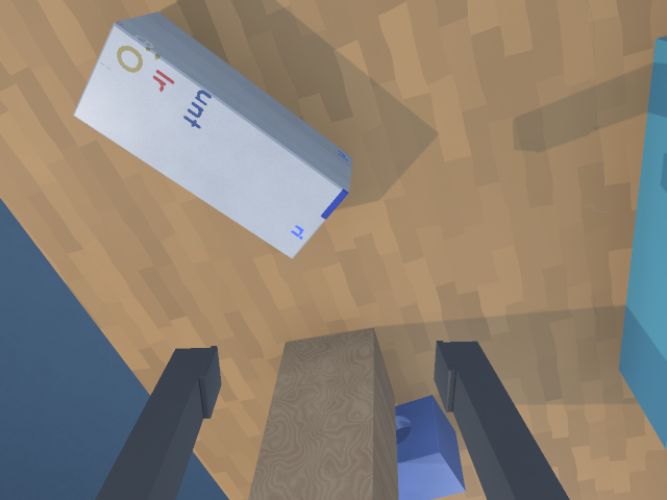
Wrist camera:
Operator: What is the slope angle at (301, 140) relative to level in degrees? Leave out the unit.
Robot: 90
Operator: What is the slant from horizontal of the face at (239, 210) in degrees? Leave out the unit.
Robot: 0
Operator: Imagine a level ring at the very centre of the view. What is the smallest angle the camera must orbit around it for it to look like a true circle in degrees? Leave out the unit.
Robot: 31
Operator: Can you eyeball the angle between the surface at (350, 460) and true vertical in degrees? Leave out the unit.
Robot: 0
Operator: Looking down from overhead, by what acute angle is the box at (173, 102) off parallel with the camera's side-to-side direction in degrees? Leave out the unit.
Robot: 37
